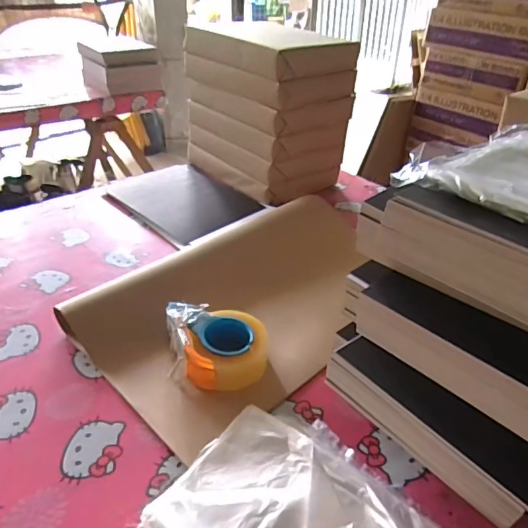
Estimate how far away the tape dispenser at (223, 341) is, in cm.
70.8
